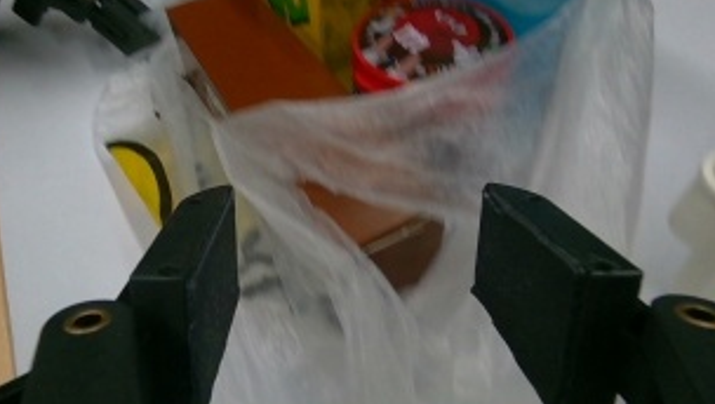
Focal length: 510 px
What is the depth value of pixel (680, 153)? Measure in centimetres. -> 26.8 centimetres
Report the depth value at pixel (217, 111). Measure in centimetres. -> 23.1 centimetres
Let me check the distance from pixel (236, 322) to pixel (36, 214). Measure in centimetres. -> 12.6 centimetres
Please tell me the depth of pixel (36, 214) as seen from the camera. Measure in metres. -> 0.246 metres
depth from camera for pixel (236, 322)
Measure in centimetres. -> 21.0 centimetres
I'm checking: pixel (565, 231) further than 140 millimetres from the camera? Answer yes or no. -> no
